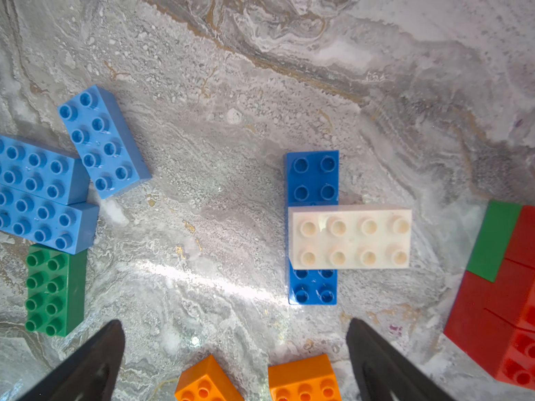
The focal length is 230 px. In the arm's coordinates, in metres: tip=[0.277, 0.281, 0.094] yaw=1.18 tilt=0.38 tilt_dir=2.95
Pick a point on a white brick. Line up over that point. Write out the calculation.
White brick: pixel (349, 237)
Going straight down, the gripper lands at: (243, 262)
Gap right in the image: about 0.060 m
Gap up in the image: about 0.029 m
Image right, in the arm's axes = (cos(yaw), sin(yaw)) = (cos(1.18), sin(1.18)) = (0.381, 0.925)
Image up, in the arm's axes = (-sin(yaw), cos(yaw)) = (-0.925, 0.381)
Move = gap right * image right + gap up * image up = 0.060 * (0.381, 0.925) + 0.029 * (-0.925, 0.381) = (-0.004, 0.067) m
New position = tip + move = (0.277, 0.281) + (-0.004, 0.067) = (0.273, 0.348) m
Length of the move = sqrt((-0.004)^2 + 0.067^2) = 0.067 m
Lined up to begin with (within 0.02 m)? 0.067 >= 0.02, so no
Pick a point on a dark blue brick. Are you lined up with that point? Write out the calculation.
Dark blue brick: pixel (312, 171)
Going straight down, the gripper lands at: (243, 262)
Gap right in the image: about 0.043 m
Gap up in the image: about 0.063 m
Image right, in the arm's axes = (cos(yaw), sin(yaw)) = (cos(1.18), sin(1.18)) = (0.381, 0.925)
Image up, in the arm's axes = (-sin(yaw), cos(yaw)) = (-0.925, 0.381)
Move = gap right * image right + gap up * image up = 0.043 * (0.381, 0.925) + 0.063 * (-0.925, 0.381) = (-0.042, 0.064) m
New position = tip + move = (0.277, 0.281) + (-0.042, 0.064) = (0.235, 0.345) m
Length of the move = sqrt((-0.042)^2 + 0.064^2) = 0.077 m
Lined up (within 0.02 m)? 0.077 >= 0.02, so no
